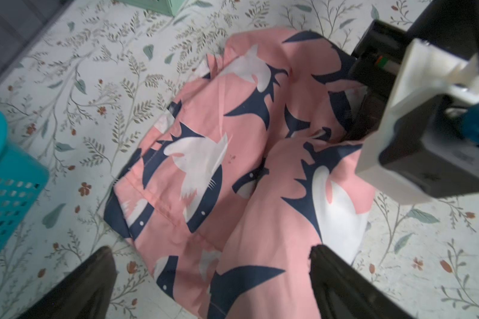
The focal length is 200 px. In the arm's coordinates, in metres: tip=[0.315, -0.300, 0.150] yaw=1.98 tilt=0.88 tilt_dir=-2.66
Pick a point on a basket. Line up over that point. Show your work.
Basket: pixel (3, 174)
Going straight down, the gripper lands at: (222, 242)
Gap right in the picture: about -0.208 m
Gap up in the picture: about 0.059 m
Picture right, in the arm's axes = (cos(yaw), sin(yaw)) = (cos(1.98), sin(1.98)) = (-0.398, 0.917)
Picture up, in the arm's axes = (-sin(yaw), cos(yaw)) = (-0.917, -0.398)
Move = gap right * picture right + gap up * picture up = -0.208 * (-0.398, 0.917) + 0.059 * (-0.917, -0.398) = (0.029, -0.214) m
New position = tip + move = (0.315, -0.300) + (0.029, -0.214) = (0.344, -0.514) m
Distance to move = sqrt(0.029^2 + (-0.214)^2) = 0.216 m
Lined up before moving (within 0.02 m)? 0.216 >= 0.02, so no
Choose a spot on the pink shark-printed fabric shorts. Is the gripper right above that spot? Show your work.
Pink shark-printed fabric shorts: pixel (237, 188)
Going straight down, the gripper lands at: (222, 242)
Gap right in the picture: about 0.018 m
Gap up in the picture: about 0.050 m
Picture right, in the arm's axes = (cos(yaw), sin(yaw)) = (cos(1.98), sin(1.98)) = (-0.398, 0.917)
Picture up, in the arm's axes = (-sin(yaw), cos(yaw)) = (-0.917, -0.398)
Move = gap right * picture right + gap up * picture up = 0.018 * (-0.398, 0.917) + 0.050 * (-0.917, -0.398) = (-0.053, -0.003) m
New position = tip + move = (0.315, -0.300) + (-0.053, -0.003) = (0.262, -0.303) m
Distance to move = sqrt((-0.053)^2 + (-0.003)^2) = 0.053 m
Lined up (within 0.02 m)? 0.053 >= 0.02, so no
